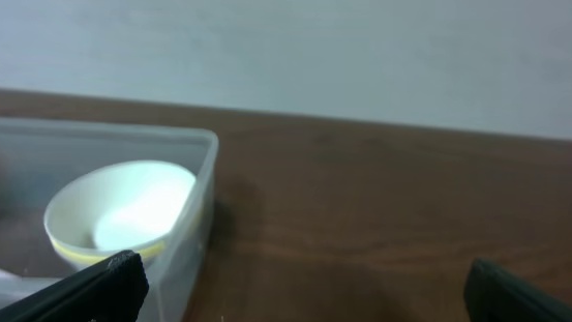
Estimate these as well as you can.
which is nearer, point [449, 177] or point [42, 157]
Point [42, 157] is nearer the lens.

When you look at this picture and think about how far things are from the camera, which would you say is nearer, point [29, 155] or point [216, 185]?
Point [29, 155] is nearer.

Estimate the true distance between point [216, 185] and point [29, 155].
They're about 19 centimetres apart.

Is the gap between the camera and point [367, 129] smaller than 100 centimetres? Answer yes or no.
yes

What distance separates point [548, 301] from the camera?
Around 7 centimetres.

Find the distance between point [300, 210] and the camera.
Approximately 39 centimetres.

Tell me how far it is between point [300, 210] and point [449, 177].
I get 23 centimetres.

